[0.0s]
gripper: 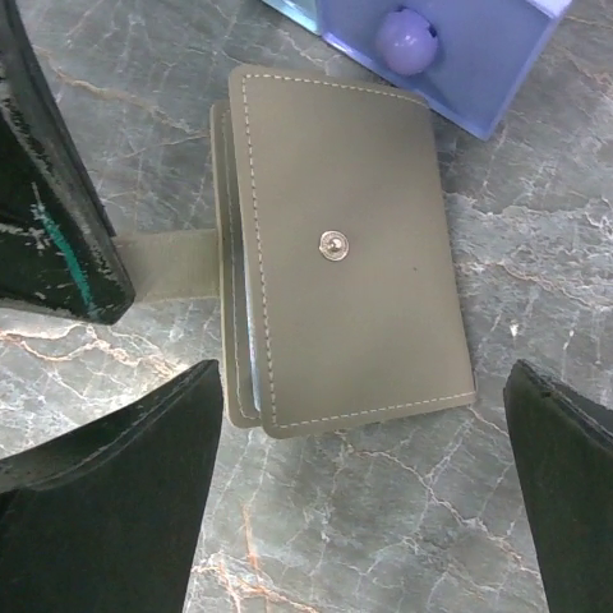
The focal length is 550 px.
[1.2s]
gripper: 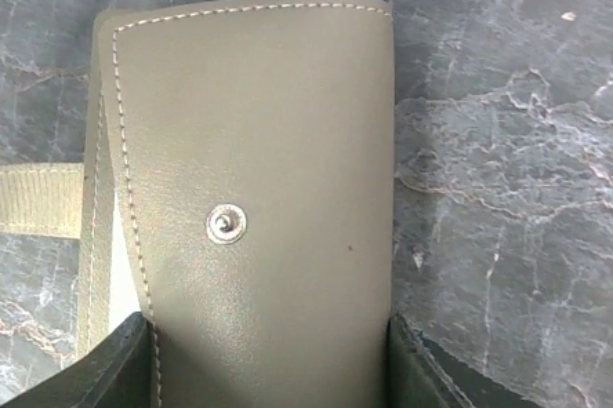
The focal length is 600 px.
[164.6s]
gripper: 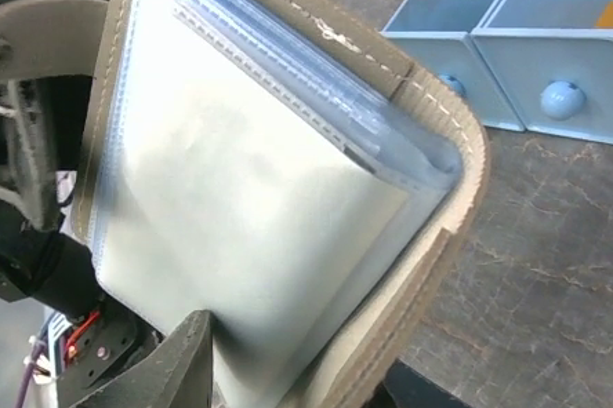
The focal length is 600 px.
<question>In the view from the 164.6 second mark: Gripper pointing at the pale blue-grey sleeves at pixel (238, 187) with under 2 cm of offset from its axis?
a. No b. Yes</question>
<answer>a. No</answer>
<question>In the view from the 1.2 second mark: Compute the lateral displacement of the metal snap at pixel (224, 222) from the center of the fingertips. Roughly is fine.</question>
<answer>left by 1 cm</answer>
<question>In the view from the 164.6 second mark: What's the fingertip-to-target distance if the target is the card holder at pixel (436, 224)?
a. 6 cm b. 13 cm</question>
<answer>a. 6 cm</answer>
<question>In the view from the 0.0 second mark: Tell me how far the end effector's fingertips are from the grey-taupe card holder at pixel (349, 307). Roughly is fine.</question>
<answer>2 cm</answer>
